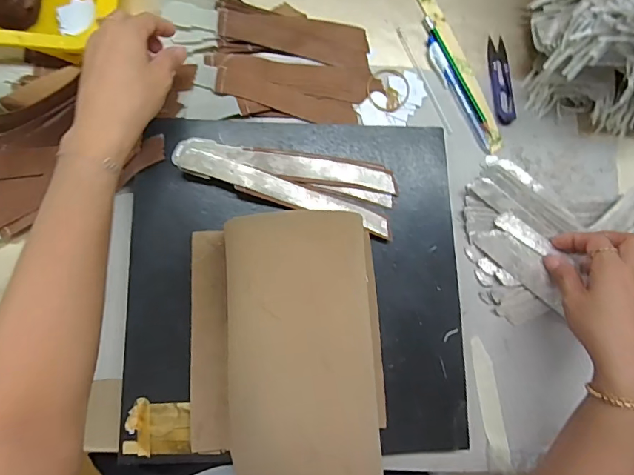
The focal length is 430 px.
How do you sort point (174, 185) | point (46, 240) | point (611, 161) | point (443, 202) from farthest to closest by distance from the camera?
point (611, 161), point (443, 202), point (174, 185), point (46, 240)

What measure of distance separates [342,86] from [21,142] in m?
0.308

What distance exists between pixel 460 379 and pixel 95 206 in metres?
0.345

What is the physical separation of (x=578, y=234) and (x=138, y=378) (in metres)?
0.423

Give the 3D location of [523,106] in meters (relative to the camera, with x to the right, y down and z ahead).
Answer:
(0.220, -0.141, 0.464)

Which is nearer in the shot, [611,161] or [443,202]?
[443,202]

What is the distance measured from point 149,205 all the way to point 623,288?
40.9cm

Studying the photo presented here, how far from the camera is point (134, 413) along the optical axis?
14.23 inches

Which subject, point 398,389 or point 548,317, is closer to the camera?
point 398,389

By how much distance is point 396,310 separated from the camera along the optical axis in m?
0.404

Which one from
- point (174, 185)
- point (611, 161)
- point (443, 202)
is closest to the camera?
point (174, 185)

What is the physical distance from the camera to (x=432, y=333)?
406 millimetres

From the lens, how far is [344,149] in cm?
41.1

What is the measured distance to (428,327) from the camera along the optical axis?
40.6cm

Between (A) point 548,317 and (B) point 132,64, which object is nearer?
(B) point 132,64

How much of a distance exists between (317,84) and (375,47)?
0.079 meters

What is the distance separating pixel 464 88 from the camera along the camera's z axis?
0.452 metres

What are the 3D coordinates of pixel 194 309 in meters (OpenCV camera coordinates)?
(-0.107, 0.062, 0.368)

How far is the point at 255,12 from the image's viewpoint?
0.414 meters

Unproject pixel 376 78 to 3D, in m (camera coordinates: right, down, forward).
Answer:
(0.062, -0.167, 0.445)

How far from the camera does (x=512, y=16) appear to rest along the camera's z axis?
0.479 m

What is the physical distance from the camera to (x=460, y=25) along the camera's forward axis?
470 mm

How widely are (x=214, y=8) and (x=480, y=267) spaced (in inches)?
14.62
